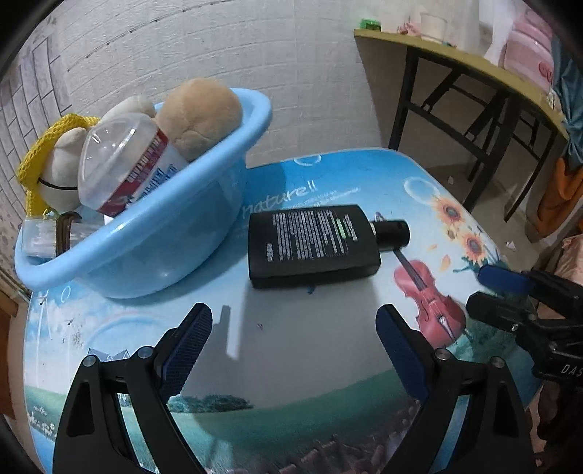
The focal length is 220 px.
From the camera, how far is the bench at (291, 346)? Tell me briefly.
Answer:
I'd estimate 0.128 meters.
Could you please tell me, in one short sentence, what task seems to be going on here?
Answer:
A gripper seems to be reaching to pick up a dark object from a table.
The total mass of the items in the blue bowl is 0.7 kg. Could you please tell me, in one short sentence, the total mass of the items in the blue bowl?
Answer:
The items in the blue bowl have a total mass of 0.7 kg.
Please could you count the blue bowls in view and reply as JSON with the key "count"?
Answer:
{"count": 1}
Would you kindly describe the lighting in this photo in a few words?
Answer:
Fairly bright, with soft reflections.
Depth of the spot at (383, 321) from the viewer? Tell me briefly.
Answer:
About 0.099 meters from the camera.
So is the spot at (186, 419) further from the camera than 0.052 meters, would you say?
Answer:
yes
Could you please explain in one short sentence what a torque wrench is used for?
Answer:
A torque wrench is used to tighten a nut or bolt to a set amount of turning force.
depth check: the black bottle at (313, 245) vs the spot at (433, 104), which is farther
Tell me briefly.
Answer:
The spot at (433, 104) is farther.
